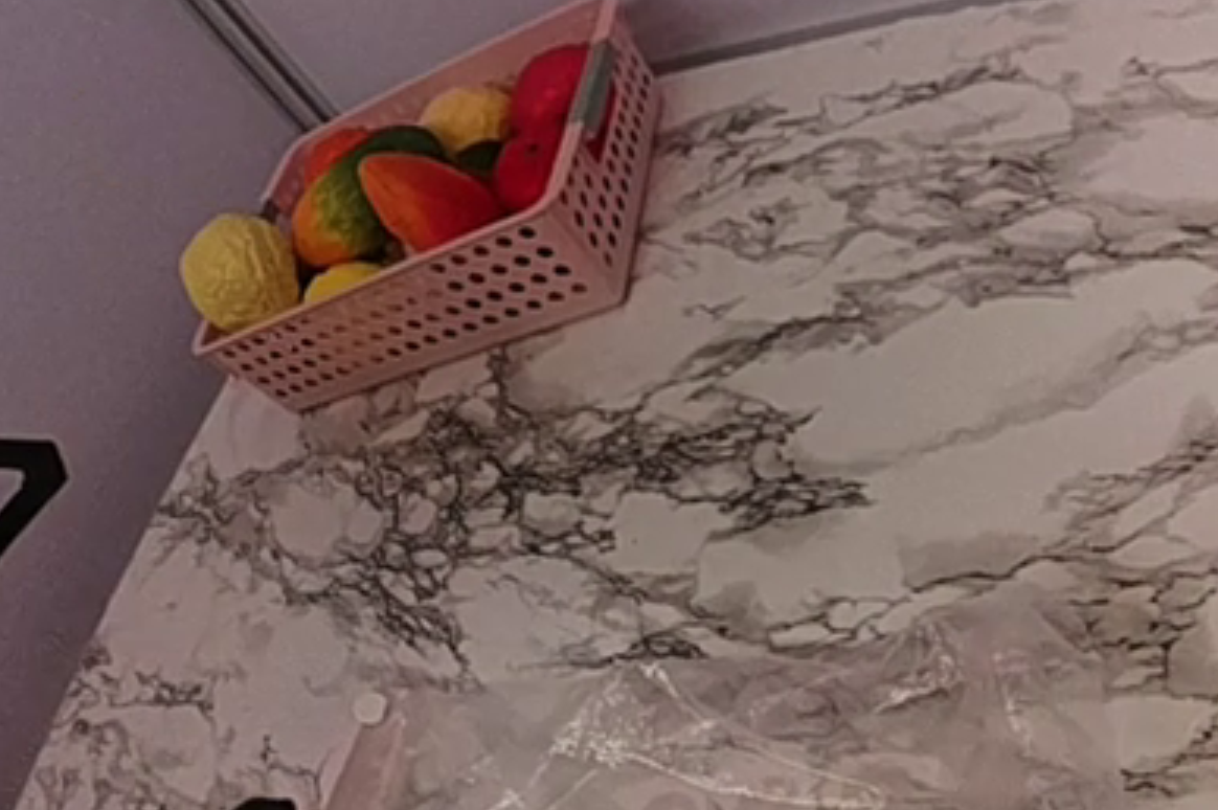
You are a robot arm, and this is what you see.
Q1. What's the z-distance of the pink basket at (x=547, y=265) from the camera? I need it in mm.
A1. roughly 550 mm

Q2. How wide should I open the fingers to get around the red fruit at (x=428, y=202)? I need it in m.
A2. roughly 0.054 m

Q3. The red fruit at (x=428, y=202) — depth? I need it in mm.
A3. roughly 554 mm

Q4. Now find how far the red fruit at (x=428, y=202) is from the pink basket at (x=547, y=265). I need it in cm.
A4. roughly 7.5 cm

